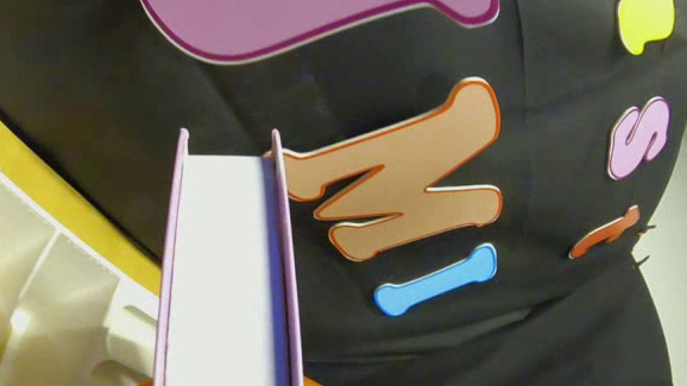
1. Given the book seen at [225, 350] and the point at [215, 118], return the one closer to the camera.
The book seen at [225, 350], I think.
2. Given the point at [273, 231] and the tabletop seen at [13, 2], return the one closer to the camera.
The point at [273, 231], I think.
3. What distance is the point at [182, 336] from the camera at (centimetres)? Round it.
Its depth is about 8 centimetres.
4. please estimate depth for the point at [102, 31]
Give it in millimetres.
294 millimetres from the camera.
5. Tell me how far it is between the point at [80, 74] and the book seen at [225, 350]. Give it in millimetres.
Estimated: 386 millimetres.
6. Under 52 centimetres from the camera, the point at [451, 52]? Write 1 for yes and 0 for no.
1
